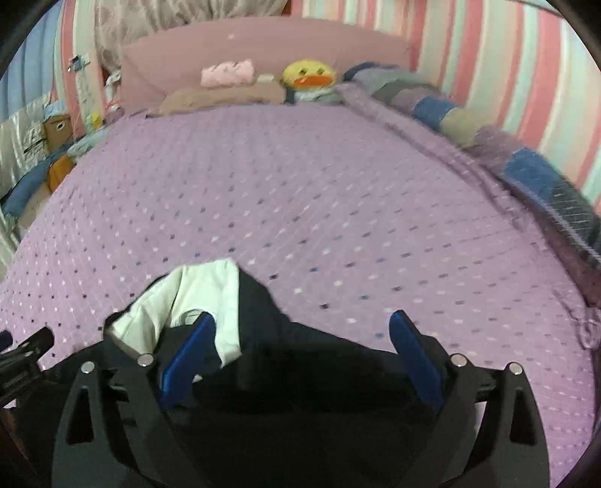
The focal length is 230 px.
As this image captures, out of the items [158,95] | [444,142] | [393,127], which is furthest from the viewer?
[158,95]

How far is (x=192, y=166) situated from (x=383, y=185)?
0.45 m

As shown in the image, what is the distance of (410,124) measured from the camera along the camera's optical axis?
77.4cm

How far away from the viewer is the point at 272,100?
3.233ft

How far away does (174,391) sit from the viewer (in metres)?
0.07

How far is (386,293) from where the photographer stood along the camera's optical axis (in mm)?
296

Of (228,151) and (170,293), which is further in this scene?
(228,151)

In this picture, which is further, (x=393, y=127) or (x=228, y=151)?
(x=393, y=127)

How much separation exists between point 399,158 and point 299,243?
1.576 ft

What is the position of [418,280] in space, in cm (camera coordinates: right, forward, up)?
(17.5, 31.5, -4.9)

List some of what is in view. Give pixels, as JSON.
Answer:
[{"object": "dark garment", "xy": [308, 375]}]

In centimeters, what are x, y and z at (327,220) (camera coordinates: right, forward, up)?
(4.4, 38.8, 4.6)

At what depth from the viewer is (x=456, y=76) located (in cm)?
88.4

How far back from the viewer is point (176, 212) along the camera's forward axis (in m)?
0.38

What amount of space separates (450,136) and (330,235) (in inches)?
27.19

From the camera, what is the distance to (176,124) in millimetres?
749

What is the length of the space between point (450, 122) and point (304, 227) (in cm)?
74.6

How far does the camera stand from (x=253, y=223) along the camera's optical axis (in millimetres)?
367
